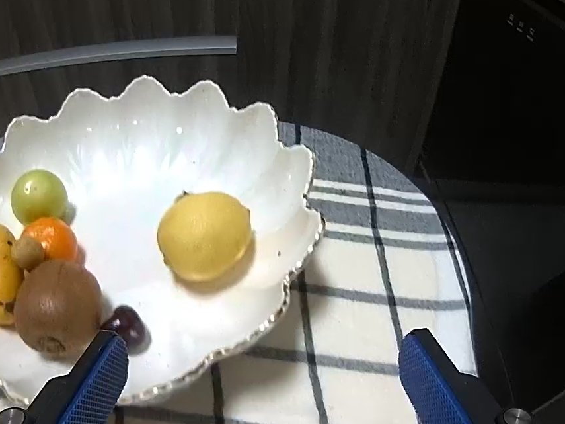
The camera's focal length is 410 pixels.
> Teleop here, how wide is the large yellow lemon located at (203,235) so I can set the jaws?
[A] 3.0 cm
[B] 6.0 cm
B
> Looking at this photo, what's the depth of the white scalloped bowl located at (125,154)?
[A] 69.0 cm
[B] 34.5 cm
B
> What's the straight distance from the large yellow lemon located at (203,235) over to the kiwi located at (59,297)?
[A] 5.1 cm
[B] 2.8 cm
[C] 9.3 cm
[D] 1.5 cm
C
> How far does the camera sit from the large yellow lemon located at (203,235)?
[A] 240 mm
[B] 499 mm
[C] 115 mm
A
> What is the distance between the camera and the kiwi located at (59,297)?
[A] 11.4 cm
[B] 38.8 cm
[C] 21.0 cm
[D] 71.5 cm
C
